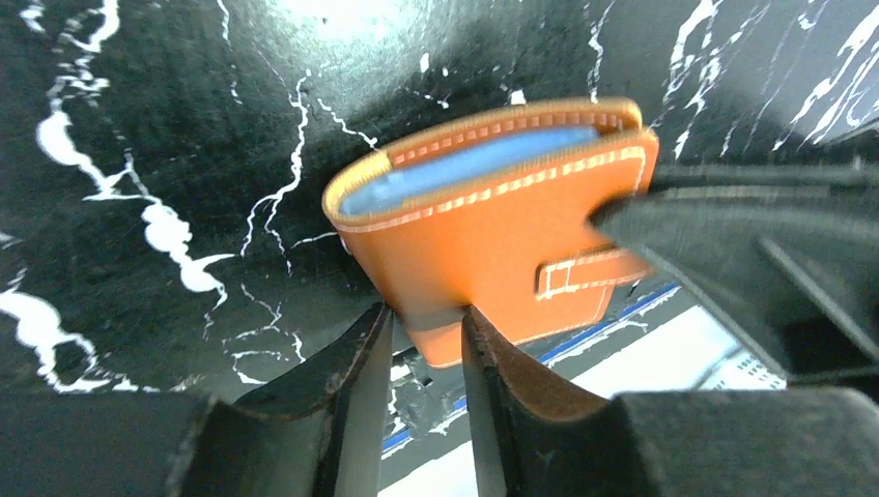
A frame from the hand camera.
[request] What's the depth of the card holder at (459, 209) in this frame (inches)? Roughly is fine. Answer in JSON.
[reply] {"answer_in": 4}
